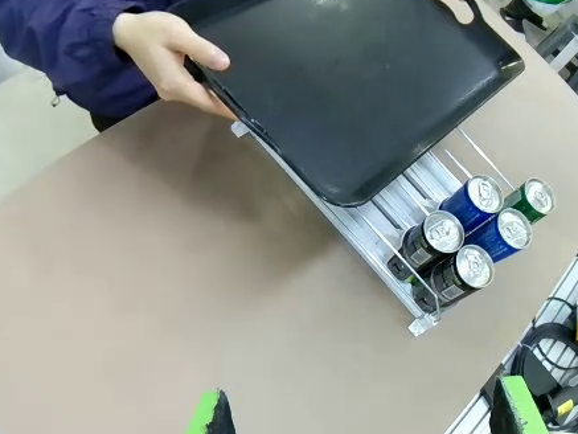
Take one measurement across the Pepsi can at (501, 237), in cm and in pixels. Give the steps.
Real size ≈ 4.8 cm
Opposite edges: (489, 221), (513, 253)
Size in the image = √((513 − 489)² + (253 − 221)²) = 40 px
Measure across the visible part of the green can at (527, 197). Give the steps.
Real size ≈ 4.9 cm
Opposite edges: (518, 186), (543, 216)
Size in the image = √((543 − 518)² + (216 − 186)²) = 39 px
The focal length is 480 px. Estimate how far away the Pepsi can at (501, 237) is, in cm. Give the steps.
Depth = focal length × real size / size in the image = 480 × 4.8 / 40 = 57.6 cm
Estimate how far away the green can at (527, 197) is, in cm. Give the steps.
Depth = focal length × real size / size in the image = 480 × 4.9 / 39 = 60.3 cm
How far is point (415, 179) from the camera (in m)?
0.697
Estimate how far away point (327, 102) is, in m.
0.508
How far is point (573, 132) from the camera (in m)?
0.876
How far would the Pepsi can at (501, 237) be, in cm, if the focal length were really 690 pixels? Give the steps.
Depth = focal length × real size / size in the image = 690 × 4.8 / 40 = 82.8 cm
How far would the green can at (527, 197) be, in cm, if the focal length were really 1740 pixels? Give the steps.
Depth = focal length × real size / size in the image = 1740 × 4.9 / 39 = 218.6 cm
